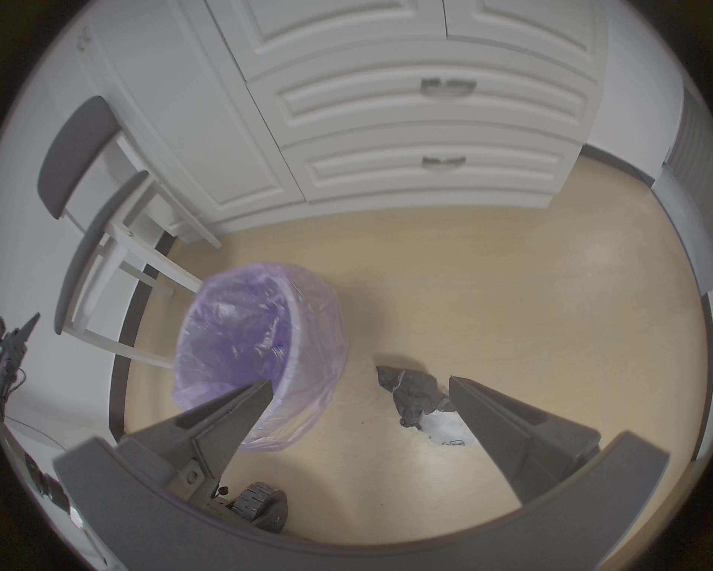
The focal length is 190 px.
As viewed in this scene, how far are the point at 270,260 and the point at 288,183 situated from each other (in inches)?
9.72

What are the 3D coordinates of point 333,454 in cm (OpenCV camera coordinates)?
(-4.6, 34.7, 31.8)

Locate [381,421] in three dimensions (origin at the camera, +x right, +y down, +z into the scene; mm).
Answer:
(51, 268, 334)

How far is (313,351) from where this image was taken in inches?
8.31

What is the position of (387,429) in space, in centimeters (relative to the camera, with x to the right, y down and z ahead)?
(6.3, 28.1, 32.4)

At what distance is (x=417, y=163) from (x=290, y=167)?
33.5 centimetres

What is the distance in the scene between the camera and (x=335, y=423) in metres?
0.349

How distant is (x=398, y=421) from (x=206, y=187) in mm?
852

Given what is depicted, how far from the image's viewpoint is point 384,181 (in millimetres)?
483

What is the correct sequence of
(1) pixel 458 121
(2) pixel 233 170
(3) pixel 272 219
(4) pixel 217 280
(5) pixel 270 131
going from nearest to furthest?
(4) pixel 217 280, (1) pixel 458 121, (5) pixel 270 131, (2) pixel 233 170, (3) pixel 272 219

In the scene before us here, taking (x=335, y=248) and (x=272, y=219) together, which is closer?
(x=335, y=248)

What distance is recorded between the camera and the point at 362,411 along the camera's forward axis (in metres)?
0.350

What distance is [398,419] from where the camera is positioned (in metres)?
0.329

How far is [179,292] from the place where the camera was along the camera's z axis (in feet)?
2.159

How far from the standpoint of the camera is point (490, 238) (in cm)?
45.9

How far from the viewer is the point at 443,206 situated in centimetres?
54.1

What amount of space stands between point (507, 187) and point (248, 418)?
2.248 ft

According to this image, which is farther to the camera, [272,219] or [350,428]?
[272,219]

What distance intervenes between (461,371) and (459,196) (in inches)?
18.62

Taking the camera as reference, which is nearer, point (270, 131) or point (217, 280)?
point (217, 280)

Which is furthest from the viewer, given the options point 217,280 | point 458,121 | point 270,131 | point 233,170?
point 233,170

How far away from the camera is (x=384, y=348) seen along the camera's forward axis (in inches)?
15.78

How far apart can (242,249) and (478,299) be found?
0.774 meters
